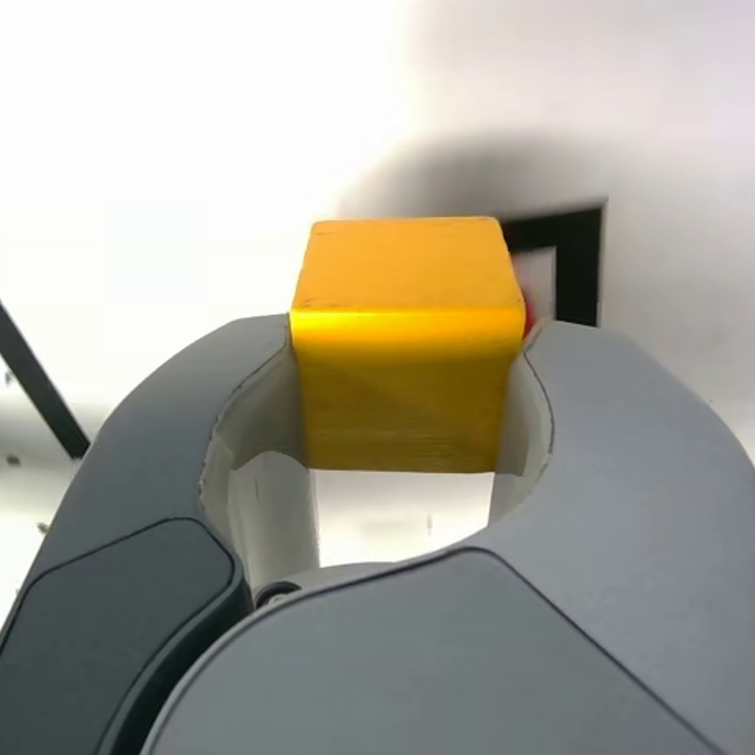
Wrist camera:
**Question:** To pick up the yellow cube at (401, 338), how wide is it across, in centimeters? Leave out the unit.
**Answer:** 3.8

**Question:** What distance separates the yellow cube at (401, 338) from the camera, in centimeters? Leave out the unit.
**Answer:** 10.2

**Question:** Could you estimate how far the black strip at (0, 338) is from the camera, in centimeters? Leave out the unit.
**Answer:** 31.0

